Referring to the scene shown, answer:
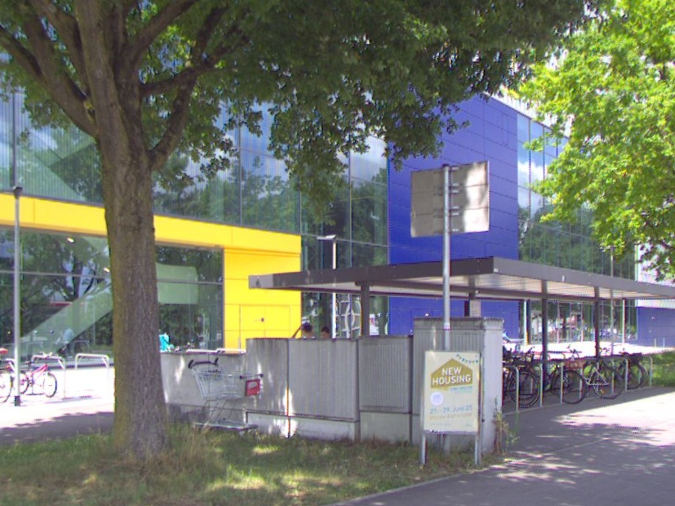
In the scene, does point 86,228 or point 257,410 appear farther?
point 86,228

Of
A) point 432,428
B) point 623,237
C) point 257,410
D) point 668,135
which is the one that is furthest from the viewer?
point 623,237

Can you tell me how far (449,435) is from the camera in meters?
9.23

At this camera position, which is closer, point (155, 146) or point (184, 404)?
point (155, 146)

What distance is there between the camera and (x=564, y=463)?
8.91 metres

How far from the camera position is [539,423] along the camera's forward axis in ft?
43.0

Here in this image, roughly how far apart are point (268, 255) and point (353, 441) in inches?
935

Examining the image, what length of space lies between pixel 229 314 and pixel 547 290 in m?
15.4

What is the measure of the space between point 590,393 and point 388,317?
2169cm

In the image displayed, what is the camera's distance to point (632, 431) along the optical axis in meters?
12.6

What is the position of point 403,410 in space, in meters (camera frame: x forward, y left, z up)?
(10.45, -0.84, -1.96)

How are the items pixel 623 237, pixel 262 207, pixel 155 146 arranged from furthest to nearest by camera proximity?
1. pixel 262 207
2. pixel 623 237
3. pixel 155 146

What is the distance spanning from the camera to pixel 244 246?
3330 centimetres

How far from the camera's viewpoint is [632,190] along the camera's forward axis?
25.6 metres

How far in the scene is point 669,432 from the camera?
12.3m

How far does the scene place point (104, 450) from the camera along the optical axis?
24.1 ft

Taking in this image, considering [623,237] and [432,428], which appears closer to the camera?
[432,428]

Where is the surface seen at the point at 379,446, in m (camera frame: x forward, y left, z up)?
(10.29, -0.53, -2.39)

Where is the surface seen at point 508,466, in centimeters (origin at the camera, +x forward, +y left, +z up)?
(855, -178, -217)

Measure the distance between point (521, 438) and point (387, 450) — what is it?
2.28 m

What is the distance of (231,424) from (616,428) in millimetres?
5852

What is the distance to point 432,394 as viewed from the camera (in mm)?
8956

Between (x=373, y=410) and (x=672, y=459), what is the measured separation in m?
3.59
